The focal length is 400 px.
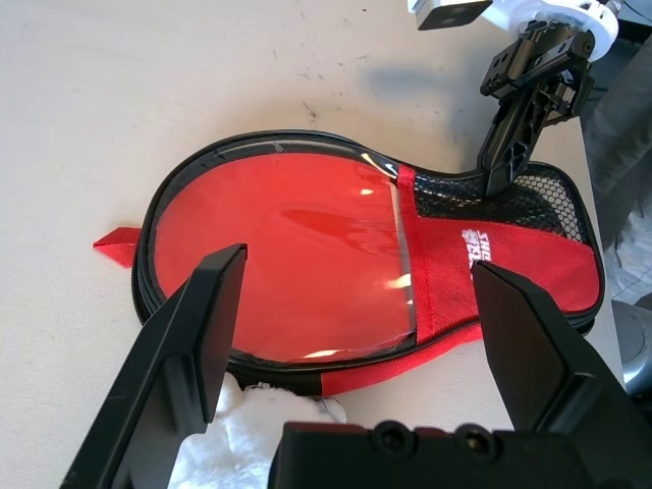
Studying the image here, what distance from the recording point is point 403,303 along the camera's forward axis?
0.747 feet

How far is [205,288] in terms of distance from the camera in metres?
0.10

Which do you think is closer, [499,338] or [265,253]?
[499,338]

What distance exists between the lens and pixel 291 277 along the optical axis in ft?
0.78

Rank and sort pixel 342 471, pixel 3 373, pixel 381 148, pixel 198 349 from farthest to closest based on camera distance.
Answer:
pixel 381 148
pixel 3 373
pixel 198 349
pixel 342 471

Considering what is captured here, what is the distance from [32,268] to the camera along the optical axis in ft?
0.81

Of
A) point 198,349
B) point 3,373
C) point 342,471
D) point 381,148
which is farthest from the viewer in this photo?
point 381,148

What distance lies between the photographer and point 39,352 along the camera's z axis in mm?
225

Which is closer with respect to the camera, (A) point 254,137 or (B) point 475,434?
(B) point 475,434

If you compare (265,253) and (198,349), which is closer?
(198,349)

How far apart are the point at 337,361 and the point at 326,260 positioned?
6.1 cm

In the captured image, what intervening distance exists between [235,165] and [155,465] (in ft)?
0.73

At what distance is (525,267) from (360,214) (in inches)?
4.10

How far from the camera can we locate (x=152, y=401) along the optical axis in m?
0.07

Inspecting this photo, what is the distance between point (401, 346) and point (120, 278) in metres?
0.18

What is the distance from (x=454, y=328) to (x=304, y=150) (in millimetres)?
153

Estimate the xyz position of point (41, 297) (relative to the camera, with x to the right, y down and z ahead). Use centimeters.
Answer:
(-17.1, 3.1, 24.0)

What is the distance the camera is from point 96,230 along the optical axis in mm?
264

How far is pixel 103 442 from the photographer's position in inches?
2.38

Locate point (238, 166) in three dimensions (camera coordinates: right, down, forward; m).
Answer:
(-0.059, -0.054, 0.272)

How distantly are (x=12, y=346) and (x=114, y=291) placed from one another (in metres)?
0.06

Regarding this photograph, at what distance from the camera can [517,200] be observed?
0.28 m

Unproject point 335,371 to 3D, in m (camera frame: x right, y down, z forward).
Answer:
(0.005, 0.064, 0.206)
